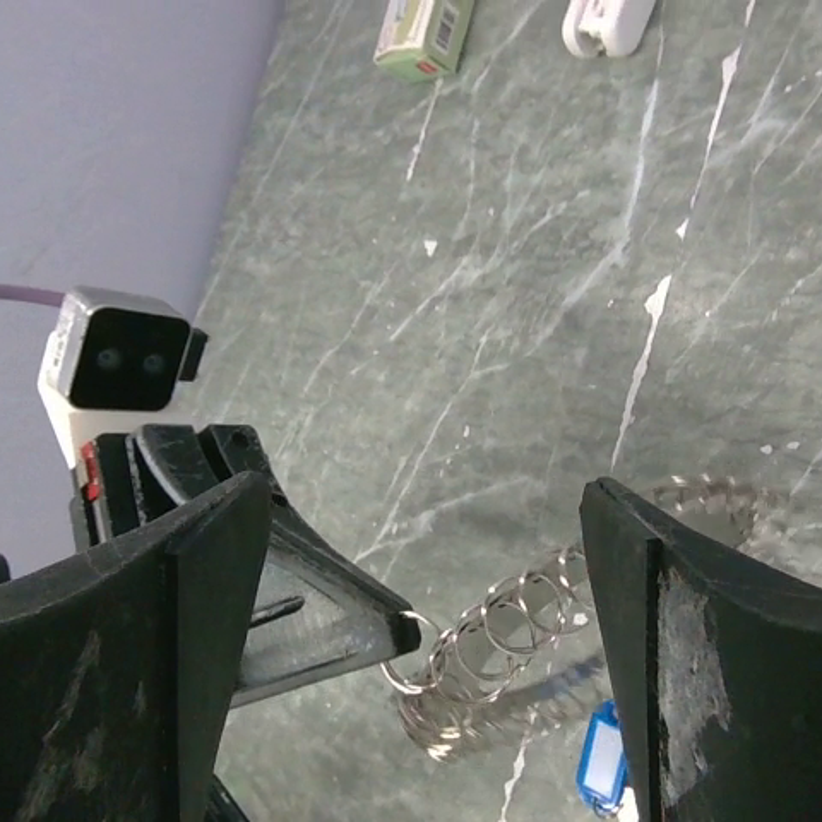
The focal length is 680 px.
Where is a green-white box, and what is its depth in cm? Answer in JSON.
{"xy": [422, 41], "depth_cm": 44.9}
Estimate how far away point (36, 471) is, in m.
0.638
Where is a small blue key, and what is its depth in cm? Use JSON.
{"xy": [603, 766], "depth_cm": 30.7}
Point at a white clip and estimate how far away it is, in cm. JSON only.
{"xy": [607, 35], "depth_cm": 35.6}
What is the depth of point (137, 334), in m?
0.258
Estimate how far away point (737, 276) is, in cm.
31.1
